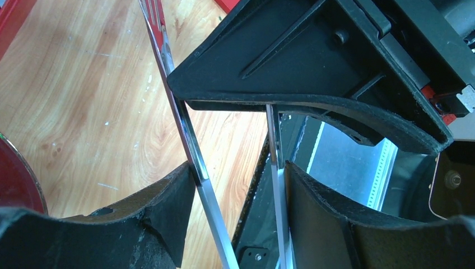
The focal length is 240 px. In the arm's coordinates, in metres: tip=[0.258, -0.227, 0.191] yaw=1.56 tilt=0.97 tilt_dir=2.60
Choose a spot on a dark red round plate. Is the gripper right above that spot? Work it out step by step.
Dark red round plate: pixel (20, 189)
Spot straight below the gripper: (150, 137)
Error right in the picture ~ -0.121 m
Error up in the picture ~ -0.041 m
Picture right, in the arm's axes = (cos(yaw), sin(yaw)) = (cos(1.56), sin(1.56)) = (0.011, 1.000)
Picture up, in the arm's axes = (-sin(yaw), cos(yaw)) = (-1.000, 0.011)
Move = error right * picture right + error up * picture up = -0.121 * (0.011, 1.000) + (-0.041) * (-1.000, 0.011) = (0.040, -0.121) m
Target = tip + move = (0.258, -0.227) + (0.040, -0.121) = (0.298, -0.348) m
Length of the move = sqrt(0.040**2 + (-0.121)**2) = 0.127 m
Lined up (within 0.02 m)? 0.127 >= 0.02, so no
